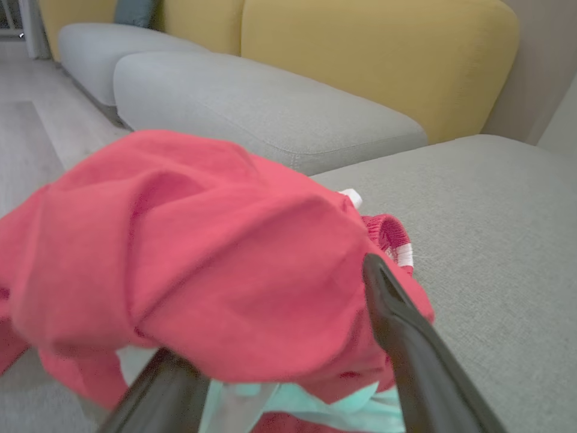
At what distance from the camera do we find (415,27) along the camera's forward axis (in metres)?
0.853

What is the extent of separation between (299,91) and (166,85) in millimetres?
409

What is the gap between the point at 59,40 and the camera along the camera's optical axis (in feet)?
6.486

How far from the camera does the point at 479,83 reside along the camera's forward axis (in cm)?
82.1

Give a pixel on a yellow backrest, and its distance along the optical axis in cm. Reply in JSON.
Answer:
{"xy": [386, 60], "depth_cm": 94.9}

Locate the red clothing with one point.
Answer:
[187,258]

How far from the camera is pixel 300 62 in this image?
1.251m

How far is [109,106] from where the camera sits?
1.444 m

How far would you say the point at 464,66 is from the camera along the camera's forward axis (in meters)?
0.802

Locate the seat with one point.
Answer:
(529, 252)

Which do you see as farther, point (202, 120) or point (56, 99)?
point (56, 99)

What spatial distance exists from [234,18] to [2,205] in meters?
1.296

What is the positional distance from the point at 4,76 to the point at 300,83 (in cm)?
242.7

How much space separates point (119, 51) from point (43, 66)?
5.960 feet

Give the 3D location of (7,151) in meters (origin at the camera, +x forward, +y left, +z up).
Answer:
(1.204, 1.121, 0.261)

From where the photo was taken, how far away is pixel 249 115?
0.709m

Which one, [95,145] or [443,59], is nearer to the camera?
[443,59]

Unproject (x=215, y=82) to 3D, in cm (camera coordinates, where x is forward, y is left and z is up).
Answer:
(87.7, 21.1, 38.7)

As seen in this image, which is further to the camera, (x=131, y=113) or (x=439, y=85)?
(x=131, y=113)

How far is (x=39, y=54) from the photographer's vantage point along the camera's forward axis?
106.85 inches
